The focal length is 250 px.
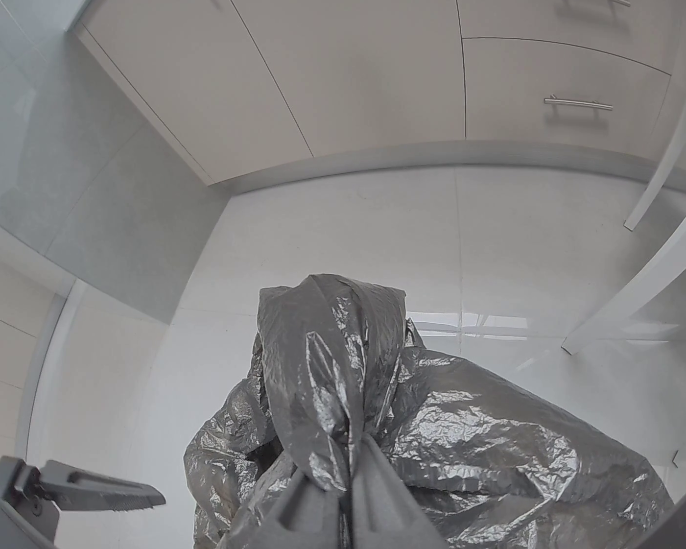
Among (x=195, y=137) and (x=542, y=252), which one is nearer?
(x=542, y=252)

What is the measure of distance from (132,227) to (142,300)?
0.200 metres

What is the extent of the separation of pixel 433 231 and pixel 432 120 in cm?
24.6

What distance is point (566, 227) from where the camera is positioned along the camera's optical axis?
44.5 cm

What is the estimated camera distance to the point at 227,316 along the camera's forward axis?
60.3 cm

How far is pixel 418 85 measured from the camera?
435mm

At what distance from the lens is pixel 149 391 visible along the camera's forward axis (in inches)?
22.16

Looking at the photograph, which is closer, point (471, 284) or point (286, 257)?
point (471, 284)

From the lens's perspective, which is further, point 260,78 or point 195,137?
point 195,137

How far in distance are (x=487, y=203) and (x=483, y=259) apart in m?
0.162

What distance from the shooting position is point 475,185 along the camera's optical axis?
57.7 centimetres

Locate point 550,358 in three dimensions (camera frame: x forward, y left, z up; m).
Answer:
(0.339, -0.353, -0.133)

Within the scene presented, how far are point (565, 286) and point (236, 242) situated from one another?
0.844 metres

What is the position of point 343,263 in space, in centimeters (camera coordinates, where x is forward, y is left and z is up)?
(57.3, 0.0, 2.6)

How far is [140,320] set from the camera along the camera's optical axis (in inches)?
28.83

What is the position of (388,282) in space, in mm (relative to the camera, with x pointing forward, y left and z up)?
(520, -93, -15)

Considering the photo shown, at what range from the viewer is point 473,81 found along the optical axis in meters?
0.394

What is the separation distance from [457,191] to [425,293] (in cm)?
29.1

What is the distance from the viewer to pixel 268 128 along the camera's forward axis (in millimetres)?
583

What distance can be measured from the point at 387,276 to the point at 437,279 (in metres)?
0.101

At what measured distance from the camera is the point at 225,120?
56.9cm
